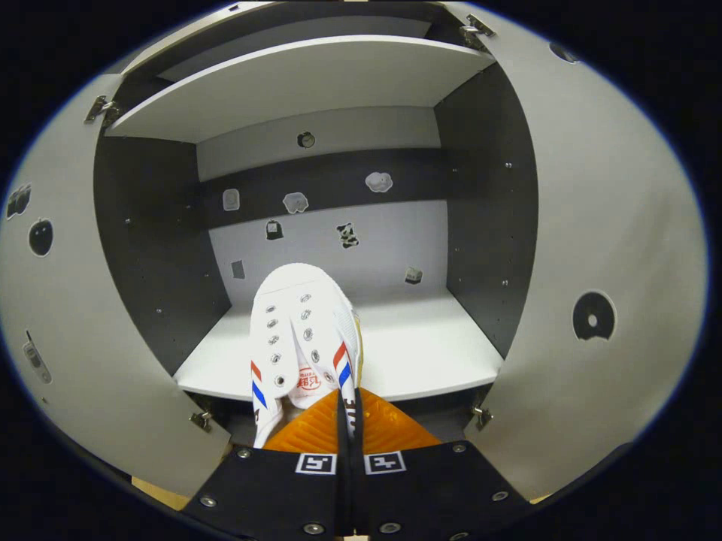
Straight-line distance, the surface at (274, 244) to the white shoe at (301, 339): 381 millimeters.
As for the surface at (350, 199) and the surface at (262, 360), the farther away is the surface at (350, 199).
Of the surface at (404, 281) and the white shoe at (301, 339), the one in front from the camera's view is the white shoe at (301, 339).
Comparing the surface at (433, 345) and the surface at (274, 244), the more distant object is the surface at (274, 244).
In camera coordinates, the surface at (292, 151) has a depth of 401 millimeters.
